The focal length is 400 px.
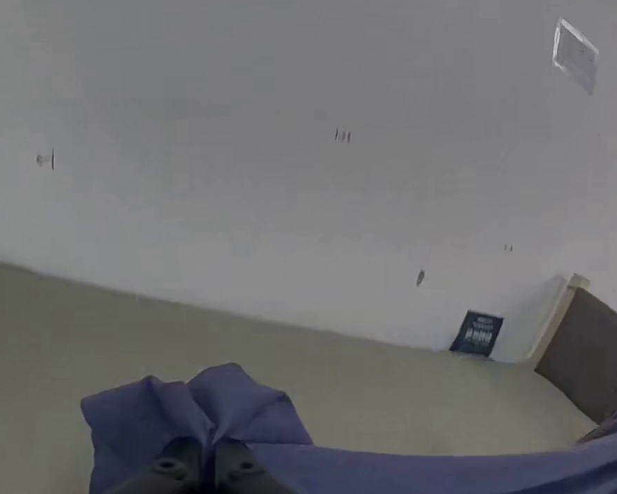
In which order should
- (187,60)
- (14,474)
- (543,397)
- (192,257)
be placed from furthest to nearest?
(543,397) → (192,257) → (187,60) → (14,474)

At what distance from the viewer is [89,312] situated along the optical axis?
0.702 meters

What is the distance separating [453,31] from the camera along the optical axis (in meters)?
0.871

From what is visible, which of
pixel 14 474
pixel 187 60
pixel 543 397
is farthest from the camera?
pixel 543 397

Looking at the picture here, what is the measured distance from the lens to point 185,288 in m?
0.908

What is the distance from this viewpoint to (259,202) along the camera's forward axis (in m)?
0.888

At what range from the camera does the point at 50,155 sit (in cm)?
72.8

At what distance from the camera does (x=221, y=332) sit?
81.4cm

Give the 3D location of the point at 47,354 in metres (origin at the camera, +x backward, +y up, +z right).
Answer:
(-0.531, -0.176, -0.423)

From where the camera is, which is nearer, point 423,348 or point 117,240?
point 117,240

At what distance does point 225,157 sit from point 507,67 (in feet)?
2.587

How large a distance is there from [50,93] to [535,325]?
1588 mm

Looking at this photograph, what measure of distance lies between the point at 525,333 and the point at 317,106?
1039mm

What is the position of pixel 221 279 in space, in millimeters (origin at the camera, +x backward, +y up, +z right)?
(-924, -78, -207)

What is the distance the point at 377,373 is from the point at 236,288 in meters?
0.389

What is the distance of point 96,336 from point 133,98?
0.501m

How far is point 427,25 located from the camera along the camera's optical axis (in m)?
0.850

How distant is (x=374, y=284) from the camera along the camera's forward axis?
1.037m

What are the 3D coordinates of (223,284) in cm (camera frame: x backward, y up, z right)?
(-93.0, -9.0, -20.4)

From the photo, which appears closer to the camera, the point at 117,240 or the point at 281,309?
the point at 117,240

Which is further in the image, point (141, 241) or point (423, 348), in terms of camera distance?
point (423, 348)

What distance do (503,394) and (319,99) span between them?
0.877 m

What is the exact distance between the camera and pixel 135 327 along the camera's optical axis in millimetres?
715
